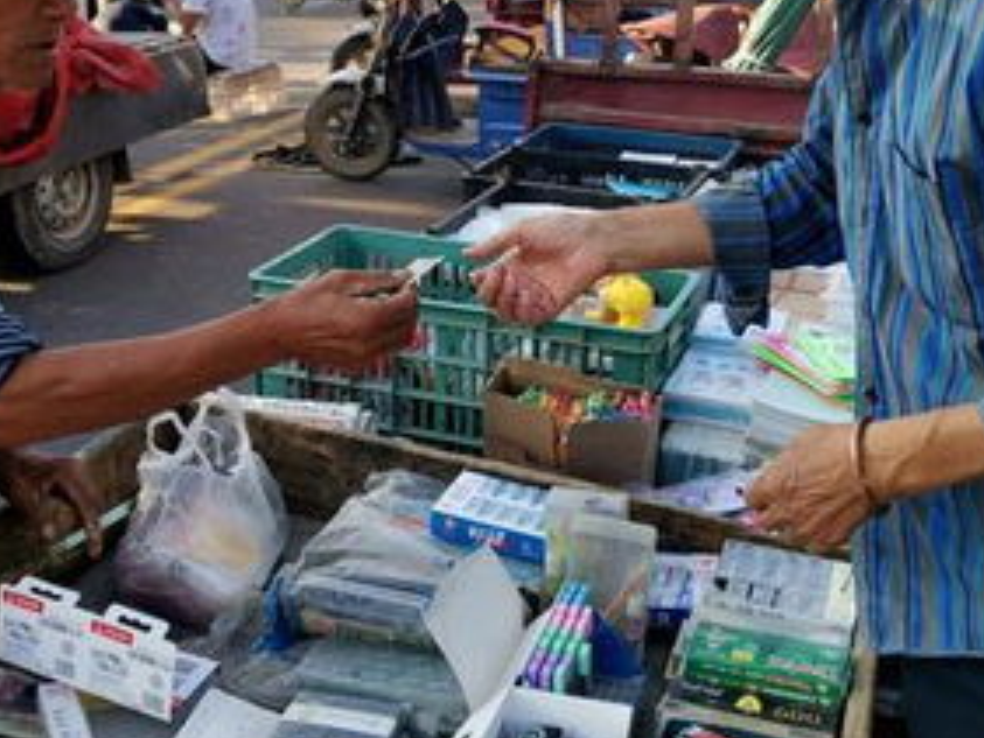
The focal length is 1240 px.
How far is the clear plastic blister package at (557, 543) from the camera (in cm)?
189.2
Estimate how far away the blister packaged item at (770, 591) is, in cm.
182.0
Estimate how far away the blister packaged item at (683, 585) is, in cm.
187.2
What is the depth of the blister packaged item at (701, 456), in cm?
253.3
